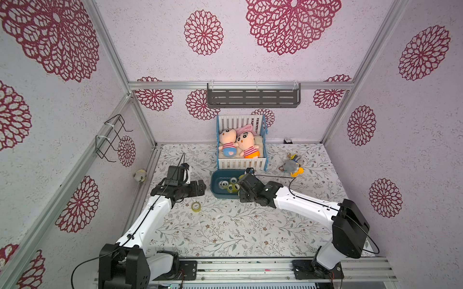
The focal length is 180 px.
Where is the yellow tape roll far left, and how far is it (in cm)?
(196, 206), 94.5 cm
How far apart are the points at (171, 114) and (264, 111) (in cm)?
57.6
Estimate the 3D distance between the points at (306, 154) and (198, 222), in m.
0.804
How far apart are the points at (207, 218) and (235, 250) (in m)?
0.205
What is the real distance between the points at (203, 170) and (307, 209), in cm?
70.5
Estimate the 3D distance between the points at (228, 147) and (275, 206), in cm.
55.7
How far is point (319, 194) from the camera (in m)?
0.993
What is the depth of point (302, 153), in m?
1.191
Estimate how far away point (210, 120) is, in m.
1.150
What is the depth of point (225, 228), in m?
0.878
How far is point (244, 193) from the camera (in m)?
0.761
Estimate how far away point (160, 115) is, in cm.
111.6
